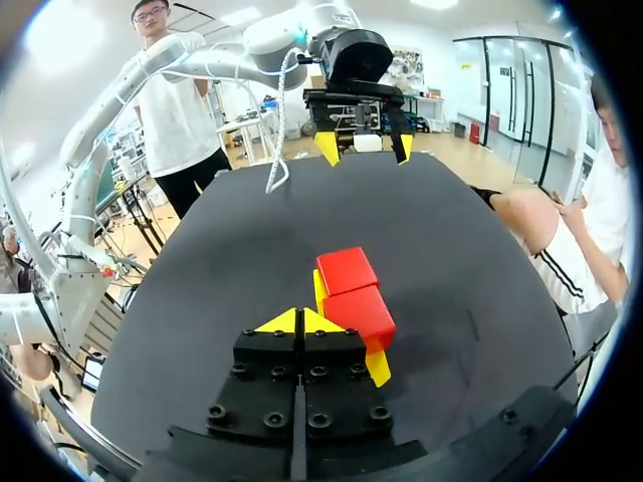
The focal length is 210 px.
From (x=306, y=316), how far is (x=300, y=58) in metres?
0.31

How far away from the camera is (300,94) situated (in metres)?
3.36

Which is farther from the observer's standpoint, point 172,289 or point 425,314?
point 172,289

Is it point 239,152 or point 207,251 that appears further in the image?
point 239,152

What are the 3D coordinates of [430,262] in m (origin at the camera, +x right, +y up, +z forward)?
(0.165, -0.039, 0.251)

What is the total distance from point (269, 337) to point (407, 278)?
215 mm

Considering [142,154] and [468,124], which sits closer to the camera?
[142,154]

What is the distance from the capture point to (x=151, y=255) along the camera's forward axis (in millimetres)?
1628

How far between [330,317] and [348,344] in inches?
1.01

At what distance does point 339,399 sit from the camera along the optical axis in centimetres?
4.9

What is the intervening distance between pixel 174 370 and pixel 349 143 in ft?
9.97

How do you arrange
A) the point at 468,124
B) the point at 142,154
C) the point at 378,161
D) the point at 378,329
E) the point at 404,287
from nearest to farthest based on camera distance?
the point at 378,329 < the point at 404,287 < the point at 378,161 < the point at 142,154 < the point at 468,124

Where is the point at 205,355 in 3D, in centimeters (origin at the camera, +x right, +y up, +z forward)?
(-11.6, -13.9, 19.1)

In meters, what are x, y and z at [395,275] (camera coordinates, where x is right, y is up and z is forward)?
(0.110, -0.053, 0.248)

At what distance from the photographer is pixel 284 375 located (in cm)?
6.1

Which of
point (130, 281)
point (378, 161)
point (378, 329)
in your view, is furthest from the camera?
point (130, 281)

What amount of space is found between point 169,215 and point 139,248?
22.94 inches

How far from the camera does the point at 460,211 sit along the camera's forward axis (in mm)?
323

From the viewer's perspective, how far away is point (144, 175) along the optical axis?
3.365ft

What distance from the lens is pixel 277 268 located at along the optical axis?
0.935 ft

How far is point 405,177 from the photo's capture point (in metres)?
0.44

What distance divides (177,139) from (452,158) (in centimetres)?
321.2

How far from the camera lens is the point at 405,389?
0.462 ft
